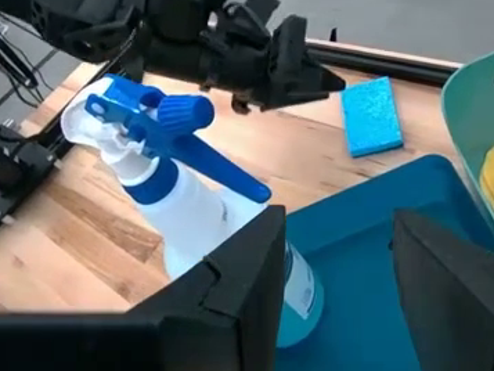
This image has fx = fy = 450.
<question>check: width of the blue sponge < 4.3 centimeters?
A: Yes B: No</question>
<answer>B</answer>
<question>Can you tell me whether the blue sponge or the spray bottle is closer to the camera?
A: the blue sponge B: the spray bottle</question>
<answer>B</answer>
